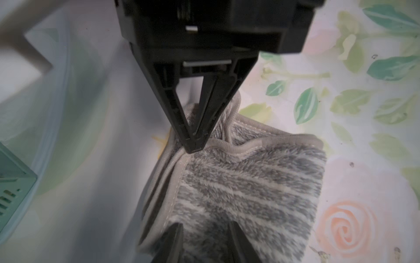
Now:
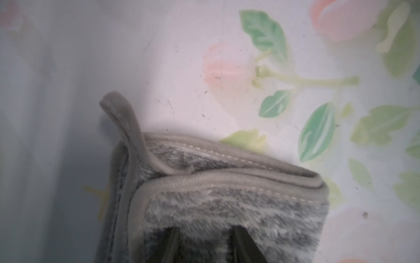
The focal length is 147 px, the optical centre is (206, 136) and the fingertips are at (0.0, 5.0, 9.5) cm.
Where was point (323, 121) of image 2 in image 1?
[309, 98]
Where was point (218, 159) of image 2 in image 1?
[243, 127]
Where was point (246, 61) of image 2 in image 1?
[256, 65]
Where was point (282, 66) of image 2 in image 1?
[279, 67]
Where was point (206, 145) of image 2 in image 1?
[236, 116]
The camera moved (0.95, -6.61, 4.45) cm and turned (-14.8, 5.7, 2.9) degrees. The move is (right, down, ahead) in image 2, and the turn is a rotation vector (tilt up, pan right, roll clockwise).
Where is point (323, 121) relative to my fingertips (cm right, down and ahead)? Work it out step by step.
In image 1: (309, 98)
Lens distortion: small
Corrected for the turn = (309, 98) rotated by (14.8, -5.7, -2.9) degrees = (295, 52)
Parallax in y = 52 − 121 = -69 px
Pixels from centre = 52 − 136 = -84 px
Depth = (focal length × move down − pixels from centre × move ahead) ÷ parallax = (147 × (-6.61) − (-84) × 4.45) ÷ (-69) = (-971.67 − (-373.8)) ÷ (-69) = -597.87 ÷ (-69) = 8.7 cm
Right of the camera = (x − centre x) × depth ÷ focal length = (323 − 206) × 8.7 ÷ 147 = 6.9 cm
Down from the camera = (y − centre y) × depth ÷ focal length = (121 − 136) × 8.7 ÷ 147 = -0.9 cm
From the fingertips = (right, down, depth) − fingertips = (6.9, -0.9, 8.7) − (0.0, 5.0, 9.5) = (6.9, -5.9, -0.8) cm
Between the fingers? no
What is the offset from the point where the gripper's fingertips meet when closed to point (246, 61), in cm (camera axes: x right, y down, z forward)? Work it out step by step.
In image 1: (256, 65)
Lens distortion: small
Corrected for the turn = (256, 65) rotated by (14.8, -5.7, -2.9) degrees = (242, 11)
Parallax in y = 11 − 61 = -50 px
Pixels from centre = 11 − 136 = -125 px
Depth = (focal length × move down − pixels from centre × move ahead) ÷ parallax = (147 × (-6.61) − (-125) × 4.45) ÷ (-50) = (-971.67 − (-556.25)) ÷ (-50) = -415.42 ÷ (-50) = 8.3 cm
Right of the camera ≈ 2.2 cm
Down from the camera ≈ -4.0 cm
From the fingertips = (right, down, depth) − fingertips = (2.2, -4.0, 8.3) − (0.0, 5.0, 9.5) = (2.2, -9.0, -1.2) cm
Between the fingers? no
